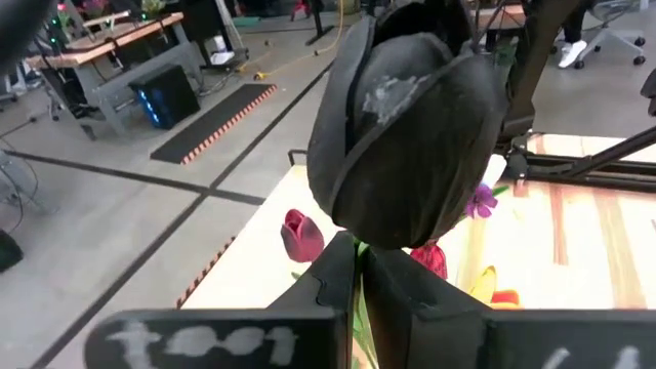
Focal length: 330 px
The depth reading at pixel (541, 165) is 71 centimetres.
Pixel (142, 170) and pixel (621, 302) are 284 centimetres apart.
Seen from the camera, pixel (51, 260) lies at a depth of 197 centimetres.
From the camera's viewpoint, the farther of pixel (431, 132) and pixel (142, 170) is pixel (142, 170).
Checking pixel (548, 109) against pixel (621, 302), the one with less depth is pixel (621, 302).
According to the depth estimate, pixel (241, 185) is 223 centimetres from the camera.
